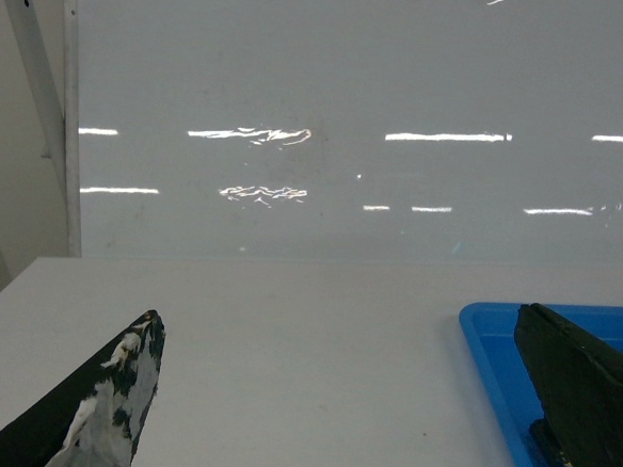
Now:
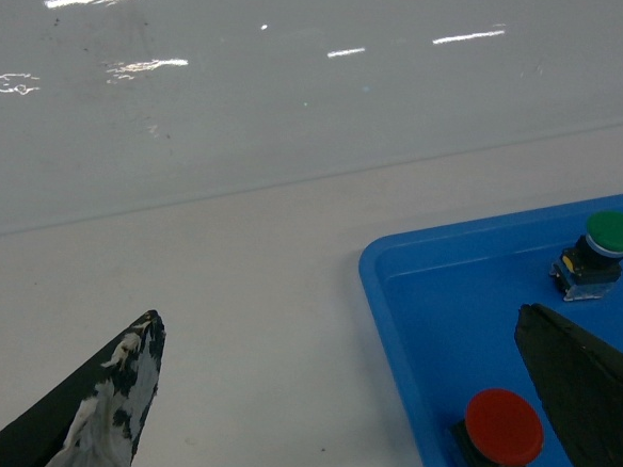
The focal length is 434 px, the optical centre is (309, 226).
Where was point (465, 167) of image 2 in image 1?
[548, 275]
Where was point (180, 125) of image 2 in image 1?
[331, 207]
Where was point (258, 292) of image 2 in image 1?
[377, 327]
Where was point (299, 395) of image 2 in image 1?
[407, 396]
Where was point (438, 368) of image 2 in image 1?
[521, 399]
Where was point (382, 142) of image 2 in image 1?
[479, 246]
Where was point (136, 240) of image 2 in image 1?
[285, 280]
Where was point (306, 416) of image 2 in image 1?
[413, 411]
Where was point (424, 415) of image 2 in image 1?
[509, 414]
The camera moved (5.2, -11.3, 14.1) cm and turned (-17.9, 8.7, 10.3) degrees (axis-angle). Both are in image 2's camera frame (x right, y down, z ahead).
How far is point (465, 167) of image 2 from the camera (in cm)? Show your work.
Match in image 1: (548, 275)
Lens distortion: small
Corrected for the turn = (548, 275) rotated by (17.9, -8.7, -10.3) degrees = (466, 103)
Shift in y = 103 - 167 = -64 px
Pixels from centre = 103 - 226 = -123 px
Depth = (focal length * move down - pixels from centre * move ahead) / shift = (434 * (-11.3) - (-123) * 14.1) / (-64) = (-4904.2 - (-1734.3)) / (-64) = -3169.9 / (-64) = 49.5 cm
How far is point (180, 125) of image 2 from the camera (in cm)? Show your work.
Match in image 1: (331, 207)
Lens distortion: small
Corrected for the turn = (331, 207) rotated by (17.9, -8.7, -10.3) degrees = (247, 67)
Shift in x = 247 - 180 = 67 px
Pixels from centre = 247 - 309 = -62 px
Depth = (focal length * move right - pixels from centre * move ahead) / shift = (434 * 5.2 - (-62) * 14.1) / 67 = (2256.8 - (-874.2)) / 67 = 3131 / 67 = 46.7 cm
